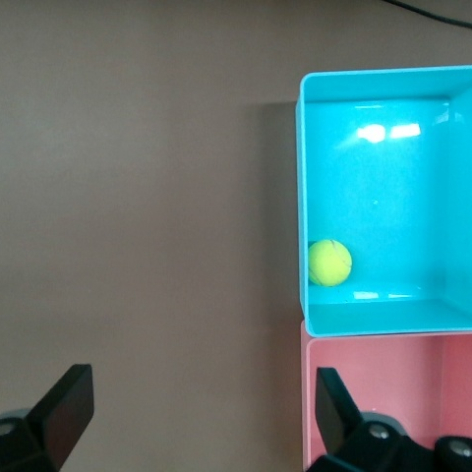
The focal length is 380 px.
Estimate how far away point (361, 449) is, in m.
0.098
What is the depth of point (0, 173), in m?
0.552
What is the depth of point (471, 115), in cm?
48.4
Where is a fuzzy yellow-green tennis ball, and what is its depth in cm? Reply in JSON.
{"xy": [329, 256], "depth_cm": 50.2}
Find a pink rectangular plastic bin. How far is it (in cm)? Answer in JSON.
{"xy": [430, 381], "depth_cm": 57.2}
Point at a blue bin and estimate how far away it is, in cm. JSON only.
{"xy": [401, 147], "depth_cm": 53.8}
